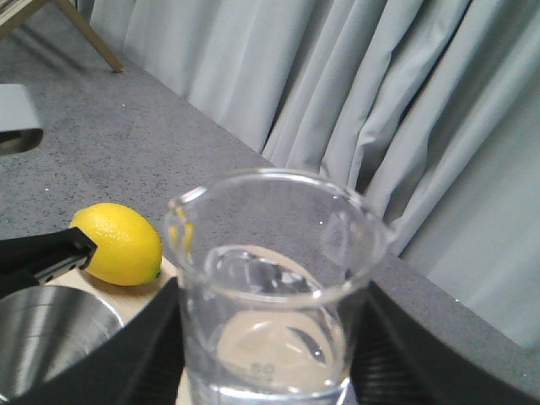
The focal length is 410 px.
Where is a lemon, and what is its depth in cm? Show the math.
Location: (126, 259)
Endpoints: (103, 203), (134, 284)
Apparent size = sqrt((134 - 103)**2 + (284 - 203)**2) = 87 px
Real size ~ 7.6 cm
Distance = focal length * real size / apparent size = 410 * 7.6 / 87 = 35.8 cm
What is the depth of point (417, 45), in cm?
53.5
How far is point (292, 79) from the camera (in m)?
0.714
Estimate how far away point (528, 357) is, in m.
0.564
